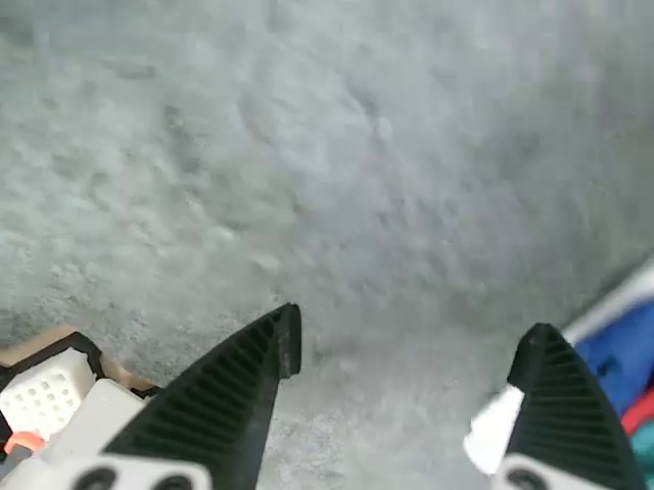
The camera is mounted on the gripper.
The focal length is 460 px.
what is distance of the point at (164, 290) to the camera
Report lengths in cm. 22.5 cm or so.
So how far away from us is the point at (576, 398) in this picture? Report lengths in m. It's about 0.093 m away.
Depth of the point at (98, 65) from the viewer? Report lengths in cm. Approximately 17.6 cm.
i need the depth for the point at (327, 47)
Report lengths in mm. Looks like 166 mm.
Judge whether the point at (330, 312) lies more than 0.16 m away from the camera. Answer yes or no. Yes
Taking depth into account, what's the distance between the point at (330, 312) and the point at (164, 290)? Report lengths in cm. roughly 8.2 cm
